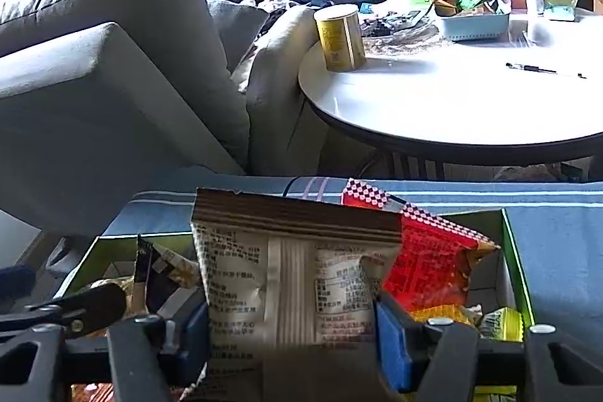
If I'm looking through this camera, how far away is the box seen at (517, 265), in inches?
The camera is 8.5 inches from the box seen at (517, 265).
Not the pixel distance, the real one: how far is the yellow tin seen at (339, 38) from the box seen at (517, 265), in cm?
About 71.9 centimetres, straight-line.
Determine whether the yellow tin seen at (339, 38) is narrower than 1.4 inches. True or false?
False
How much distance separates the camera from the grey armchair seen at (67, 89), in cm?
Around 45.6 centimetres.
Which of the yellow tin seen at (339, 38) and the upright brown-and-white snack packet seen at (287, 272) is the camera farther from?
The yellow tin is further away.
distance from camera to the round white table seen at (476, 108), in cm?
Looks like 66.7 centimetres.
